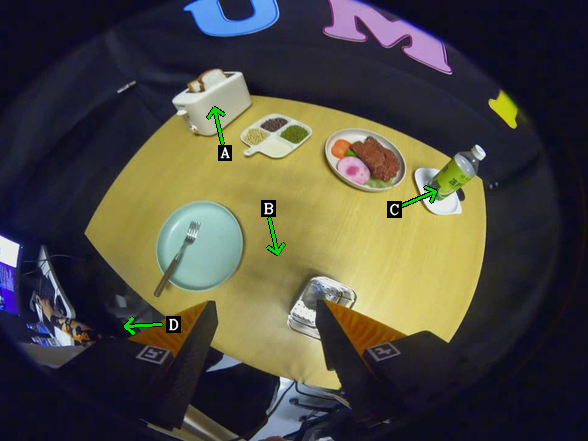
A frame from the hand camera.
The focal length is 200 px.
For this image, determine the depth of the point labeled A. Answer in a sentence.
The point labeled A sits about 42.7 centimeters away.

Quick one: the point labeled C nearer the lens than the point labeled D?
Yes.

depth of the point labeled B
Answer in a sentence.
That's 37.4 centimeters.

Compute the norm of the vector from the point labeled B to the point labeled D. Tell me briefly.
100.4 centimeters or so.

